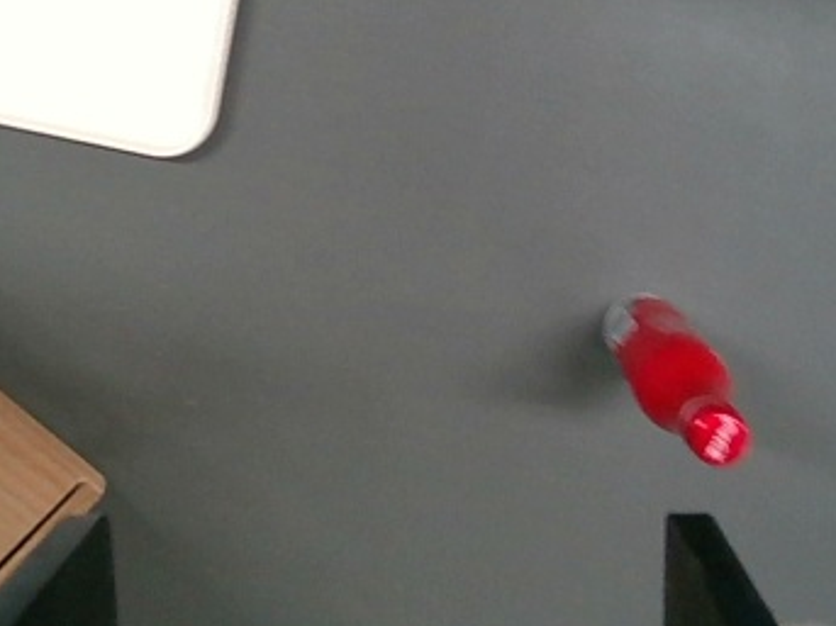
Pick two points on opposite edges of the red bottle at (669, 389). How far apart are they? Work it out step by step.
Physical size: about 5.4 cm
Edge pixels: (645, 414), (713, 346)
Size in the image = sqrt((713 - 645)^2 + (414 - 346)^2) = 96 px
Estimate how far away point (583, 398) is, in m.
0.630
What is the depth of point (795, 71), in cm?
59.8
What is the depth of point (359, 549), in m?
0.646
